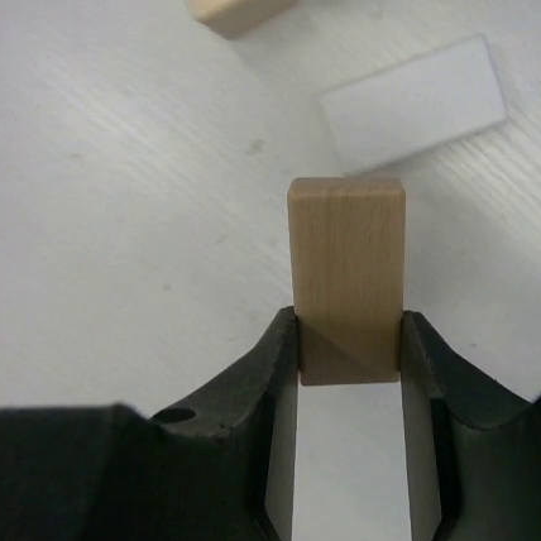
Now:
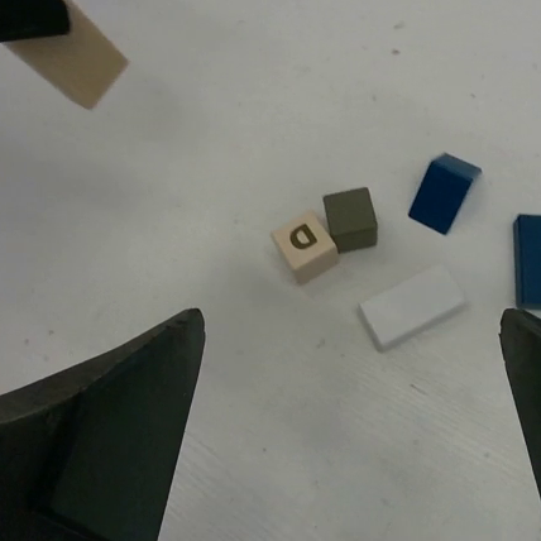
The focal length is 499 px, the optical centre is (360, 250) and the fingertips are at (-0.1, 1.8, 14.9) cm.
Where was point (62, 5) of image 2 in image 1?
out of view
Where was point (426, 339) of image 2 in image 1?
[422, 163]
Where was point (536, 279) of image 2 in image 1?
out of view
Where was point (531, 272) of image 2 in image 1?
out of view
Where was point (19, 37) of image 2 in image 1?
out of view
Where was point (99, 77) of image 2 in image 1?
out of view
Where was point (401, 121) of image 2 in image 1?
out of view
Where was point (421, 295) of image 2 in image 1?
[430, 95]
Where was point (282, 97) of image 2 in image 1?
out of view
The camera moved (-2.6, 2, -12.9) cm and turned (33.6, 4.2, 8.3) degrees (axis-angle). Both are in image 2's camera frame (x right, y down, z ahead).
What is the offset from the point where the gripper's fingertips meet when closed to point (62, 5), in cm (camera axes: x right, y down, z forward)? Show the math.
Match in image 1: out of view, so can't triangulate
Depth by eye ≈ 20.5 cm
Right of the camera ≈ -12.4 cm
Down from the camera ≈ -10.2 cm
From the fingertips = (right, down, depth) - fingertips = (-12.4, -10.2, 20.5) - (-0.1, 1.8, 14.9) = (-12.3, -12.0, 5.6) cm
Would the fingertips close on that exact spot? no
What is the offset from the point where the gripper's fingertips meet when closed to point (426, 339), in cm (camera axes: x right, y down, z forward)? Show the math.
Match in image 1: (422, 163)
Lens distortion: small
Corrected for the turn = (422, 163) rotated by (-33.6, -4.2, -8.3) degrees = (396, 462)
Disparity in y = 462 - 339 = 123 px
Pixels from centre = 462 - 250 = 212 px
Depth = (focal length * move down - pixels from centre * move ahead) / disparity = (499 * 2 - 212 * (-12.9)) / 123 = (998 - (-2734.8)) / 123 = 3732.8 / 123 = 30.3 cm
Right of the camera = (x - centre x) * depth / focal length = (426 - 360) * 30.3 / 499 = 4.0 cm
Down from the camera = (y - centre y) * depth / focal length = (339 - 250) * 30.3 / 499 = 5.4 cm
From the fingertips = (right, down, depth) - fingertips = (4.0, 5.4, 30.3) - (-0.1, 1.8, 14.9) = (4.1, 3.6, 15.4) cm
Would the fingertips close on that exact spot? no
